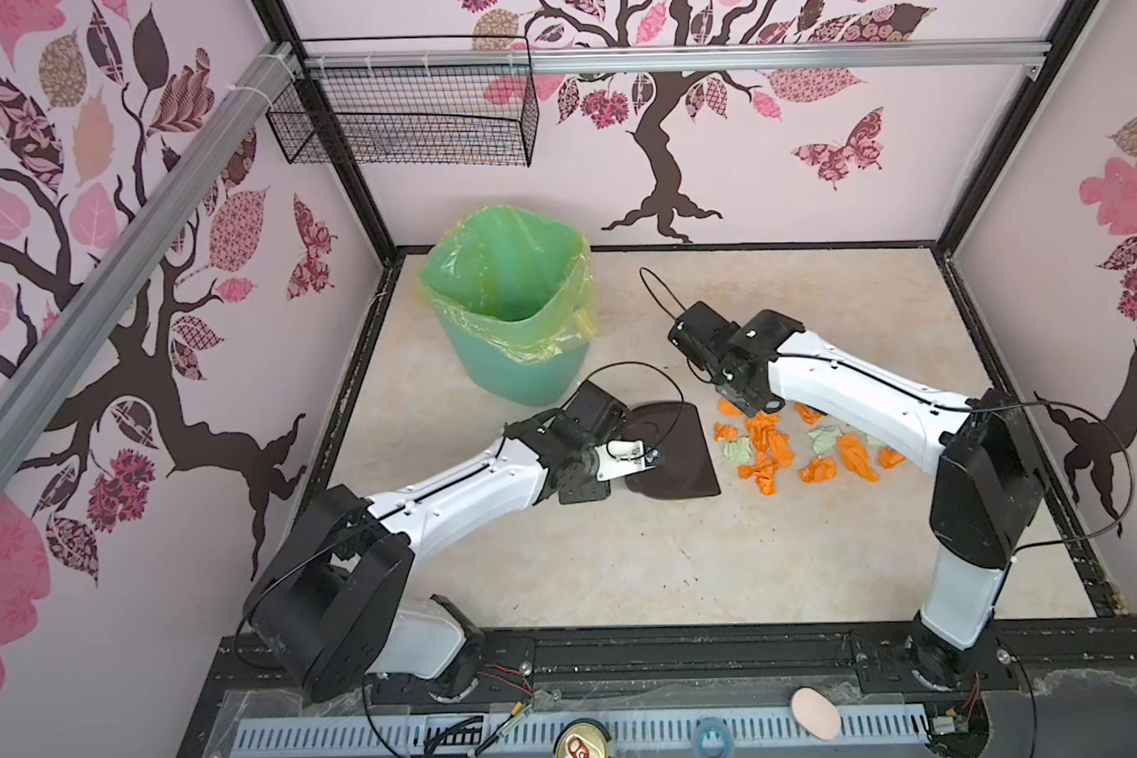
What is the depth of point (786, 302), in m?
1.150
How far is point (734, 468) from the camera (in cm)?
93.0
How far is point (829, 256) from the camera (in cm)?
122.4
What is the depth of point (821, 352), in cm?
58.0
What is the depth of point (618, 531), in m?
0.876
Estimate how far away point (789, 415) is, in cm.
98.8
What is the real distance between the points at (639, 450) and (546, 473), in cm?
21.1
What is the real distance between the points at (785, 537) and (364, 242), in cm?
96.2
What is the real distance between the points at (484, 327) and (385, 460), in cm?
32.5
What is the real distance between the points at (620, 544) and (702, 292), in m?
0.504
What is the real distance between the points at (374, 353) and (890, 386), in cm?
89.9
